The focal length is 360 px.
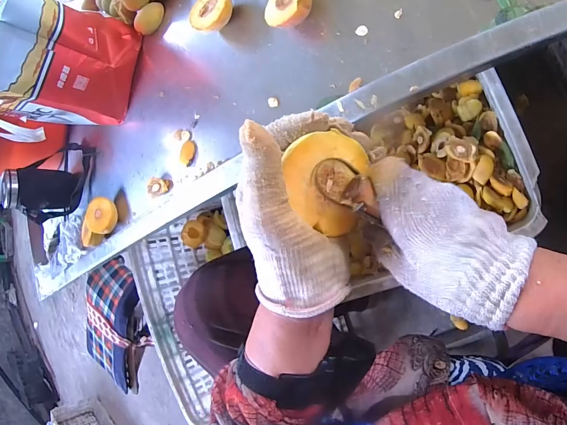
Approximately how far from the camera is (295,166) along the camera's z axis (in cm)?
22.0

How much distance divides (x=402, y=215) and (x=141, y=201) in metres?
0.457

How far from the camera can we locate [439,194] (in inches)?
7.99

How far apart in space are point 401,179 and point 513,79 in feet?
1.815

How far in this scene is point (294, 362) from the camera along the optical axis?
0.246 meters

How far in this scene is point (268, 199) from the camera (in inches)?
8.01

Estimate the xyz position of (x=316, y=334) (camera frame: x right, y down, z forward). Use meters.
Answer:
(0.020, 0.088, 0.252)

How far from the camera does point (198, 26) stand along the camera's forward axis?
1.375 ft

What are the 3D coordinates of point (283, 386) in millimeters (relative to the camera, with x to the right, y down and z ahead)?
(-6, 130, 252)

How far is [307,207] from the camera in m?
0.230

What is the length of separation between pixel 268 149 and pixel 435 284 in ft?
0.415

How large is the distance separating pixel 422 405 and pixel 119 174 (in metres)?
0.571

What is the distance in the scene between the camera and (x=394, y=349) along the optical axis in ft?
1.259

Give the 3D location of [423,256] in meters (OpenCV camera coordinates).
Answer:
(0.082, 0.027, 0.202)

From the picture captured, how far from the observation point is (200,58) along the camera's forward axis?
18.51 inches

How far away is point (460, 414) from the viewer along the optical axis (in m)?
0.209
